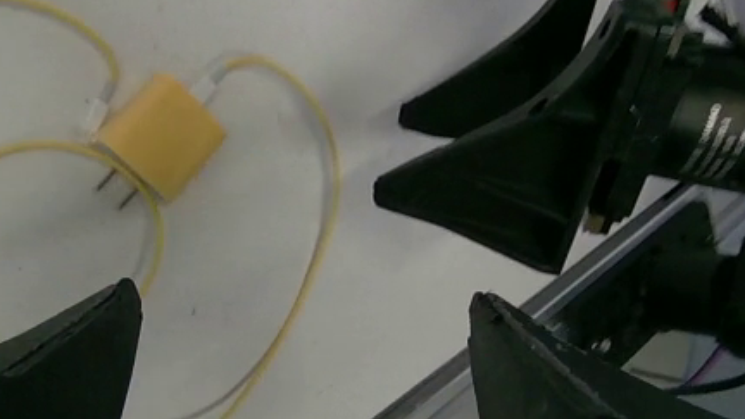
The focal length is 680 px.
the yellow plug located at [162, 133] L/R of the gripper: Left
end effector approach distance the yellow plug located at [162, 133]: 13.2 cm
